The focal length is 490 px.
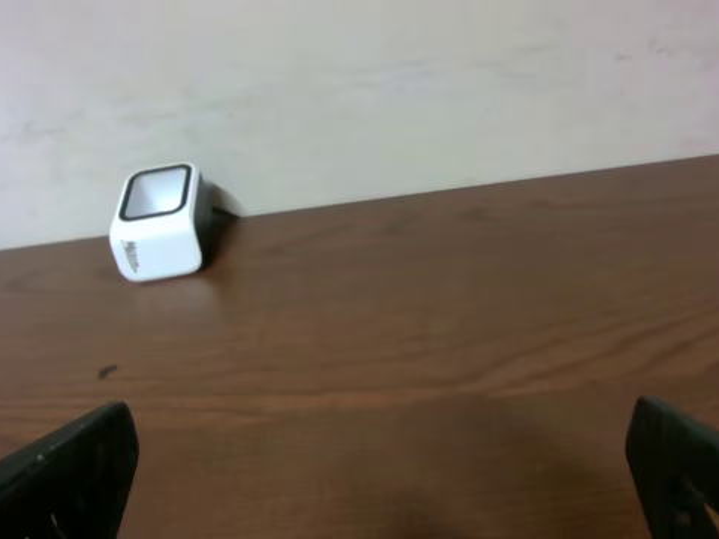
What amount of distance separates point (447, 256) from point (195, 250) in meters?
0.253

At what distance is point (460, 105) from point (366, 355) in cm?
32.5

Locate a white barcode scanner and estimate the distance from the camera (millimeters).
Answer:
(161, 222), 491 millimeters

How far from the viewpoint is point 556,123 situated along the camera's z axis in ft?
1.794

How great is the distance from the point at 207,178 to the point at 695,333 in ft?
1.718

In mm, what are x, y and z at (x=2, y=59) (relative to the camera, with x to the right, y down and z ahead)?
(-390, -230, 538)

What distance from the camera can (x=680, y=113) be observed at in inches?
21.06

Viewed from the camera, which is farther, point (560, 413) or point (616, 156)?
point (616, 156)

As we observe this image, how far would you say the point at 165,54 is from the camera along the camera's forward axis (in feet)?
1.735

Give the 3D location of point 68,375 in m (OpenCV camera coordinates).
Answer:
(-0.239, 0.087, 0.406)

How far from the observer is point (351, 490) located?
0.883 feet

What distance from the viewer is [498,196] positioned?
0.550m

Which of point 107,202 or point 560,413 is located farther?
point 107,202

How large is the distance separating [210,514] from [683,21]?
614mm

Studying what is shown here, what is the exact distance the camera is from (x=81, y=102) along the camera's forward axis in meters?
0.560

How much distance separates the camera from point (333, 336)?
388 millimetres

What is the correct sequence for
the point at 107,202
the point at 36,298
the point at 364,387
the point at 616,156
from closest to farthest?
the point at 364,387 < the point at 36,298 < the point at 616,156 < the point at 107,202

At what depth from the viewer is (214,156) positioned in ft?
1.920
